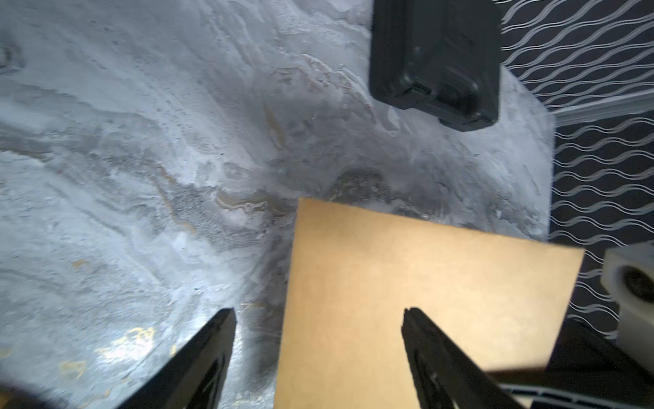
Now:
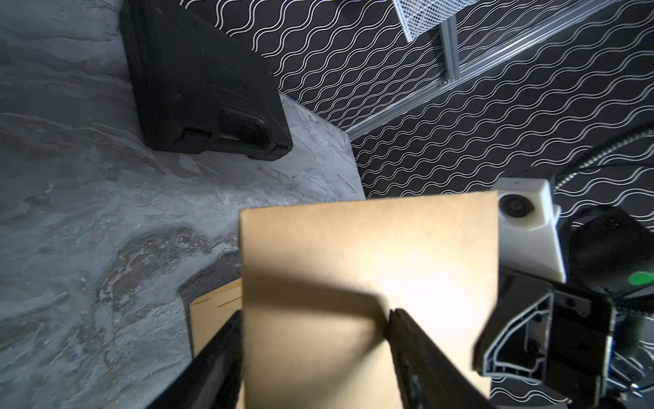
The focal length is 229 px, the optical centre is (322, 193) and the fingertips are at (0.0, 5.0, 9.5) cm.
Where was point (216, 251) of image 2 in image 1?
[393, 204]
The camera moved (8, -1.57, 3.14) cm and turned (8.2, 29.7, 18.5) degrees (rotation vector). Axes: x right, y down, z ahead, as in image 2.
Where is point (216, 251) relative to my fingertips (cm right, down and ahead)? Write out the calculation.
In image 1: (393, 204)
Lens distortion: small
Corrected for the turn = (393, 204) rotated by (-8.2, -29.7, -18.5) degrees = (279, 233)
Shift in x = 279 - 216 = 63 px
Pixels from centre = 279 - 322 = -43 px
Depth = (focal length * move right - pixels from centre * move ahead) / shift = (229 * 8 - (-43) * 3.14) / 63 = (1832 - (-135.02)) / 63 = 1967.02 / 63 = 31.2 cm
Right of the camera ≈ -14.4 cm
Down from the camera ≈ 7.4 cm
From the fingertips = (right, down, depth) - fingertips = (-14.4, 7.4, 31.2) - (0.0, 5.0, 9.5) = (-14.4, 2.4, 21.7) cm
Between the fingers? no
